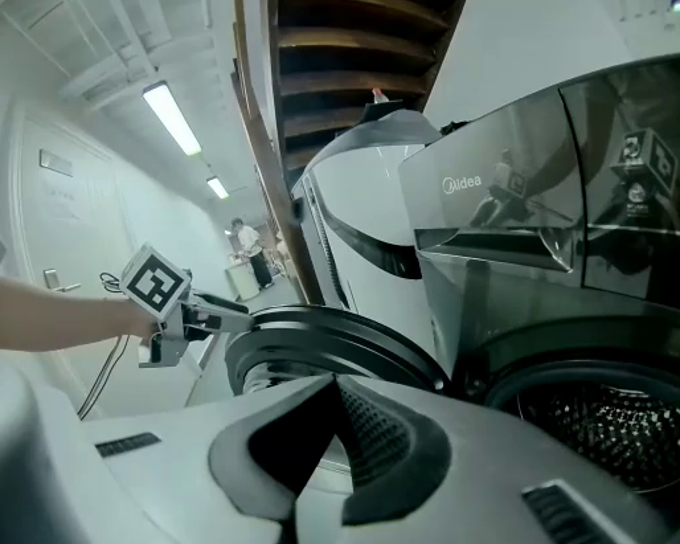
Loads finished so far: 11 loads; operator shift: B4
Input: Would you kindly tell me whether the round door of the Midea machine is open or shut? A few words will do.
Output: It is open.
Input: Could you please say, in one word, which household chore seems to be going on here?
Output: Laundry
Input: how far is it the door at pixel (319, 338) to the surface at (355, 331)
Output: 4.8 cm
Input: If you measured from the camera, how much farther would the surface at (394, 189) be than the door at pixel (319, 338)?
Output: 26.5 cm
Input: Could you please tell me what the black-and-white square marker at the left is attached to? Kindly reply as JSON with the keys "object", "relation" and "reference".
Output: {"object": "black-and-white square marker", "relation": "on", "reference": "hand-held gripper"}
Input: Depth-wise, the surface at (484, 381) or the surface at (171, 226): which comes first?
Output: the surface at (484, 381)
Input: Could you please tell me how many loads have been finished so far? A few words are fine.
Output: 11 loads
